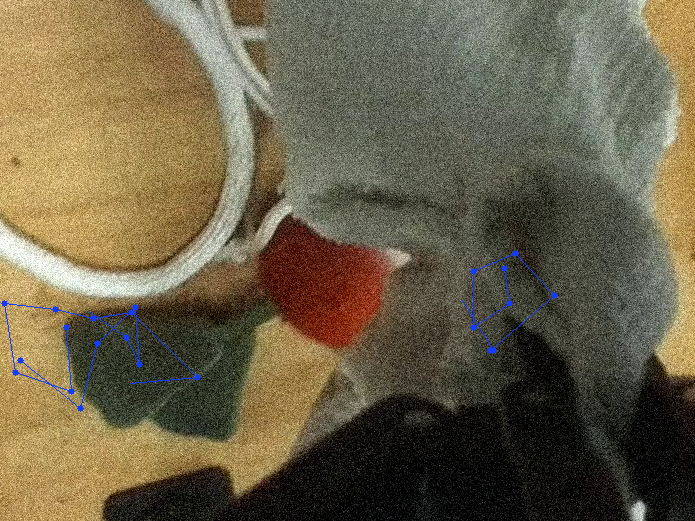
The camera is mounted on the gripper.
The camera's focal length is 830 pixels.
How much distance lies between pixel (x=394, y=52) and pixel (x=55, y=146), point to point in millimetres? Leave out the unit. 298
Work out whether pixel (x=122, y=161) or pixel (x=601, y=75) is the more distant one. pixel (x=122, y=161)
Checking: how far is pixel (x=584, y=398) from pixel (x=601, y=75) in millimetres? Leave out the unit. 63
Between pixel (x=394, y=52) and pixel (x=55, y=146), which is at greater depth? pixel (x=55, y=146)
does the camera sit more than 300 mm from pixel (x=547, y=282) no
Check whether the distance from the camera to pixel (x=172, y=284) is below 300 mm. no
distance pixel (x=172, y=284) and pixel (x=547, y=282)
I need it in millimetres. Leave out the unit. 335
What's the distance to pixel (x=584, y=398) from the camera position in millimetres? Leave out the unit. 133
